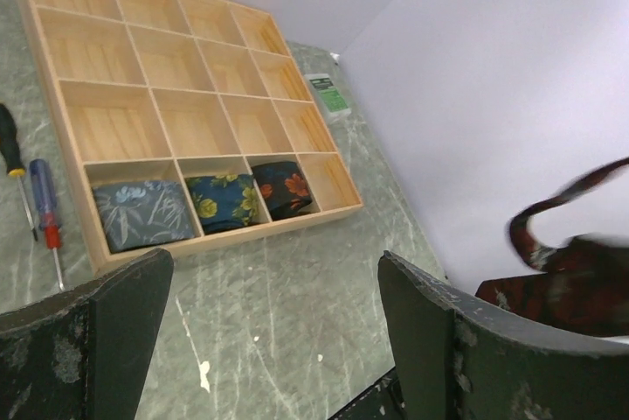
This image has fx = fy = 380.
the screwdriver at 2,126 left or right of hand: left
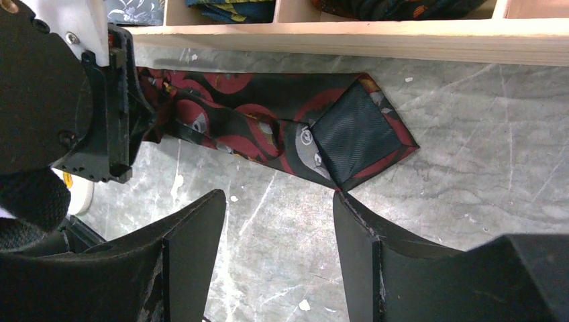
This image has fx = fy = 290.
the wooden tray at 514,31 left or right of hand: right
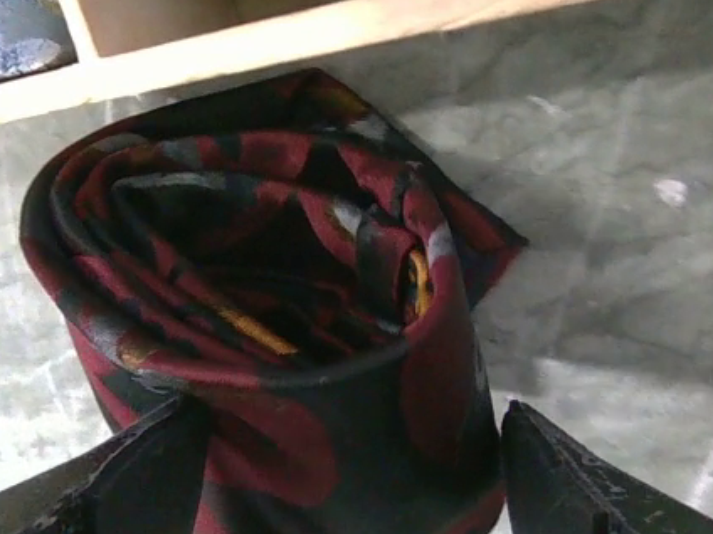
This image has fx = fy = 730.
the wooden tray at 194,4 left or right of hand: left
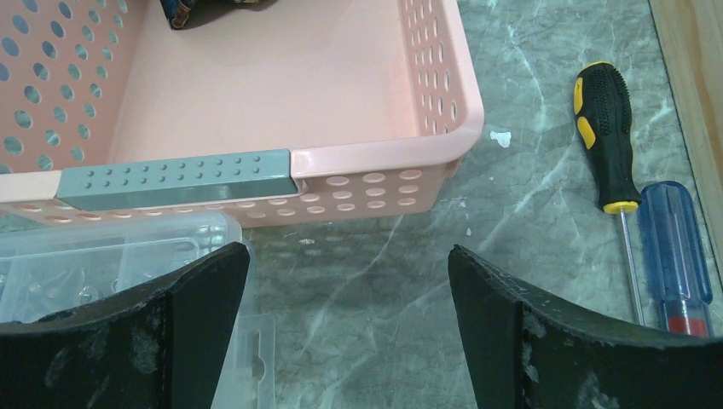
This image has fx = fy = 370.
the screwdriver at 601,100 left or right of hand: right
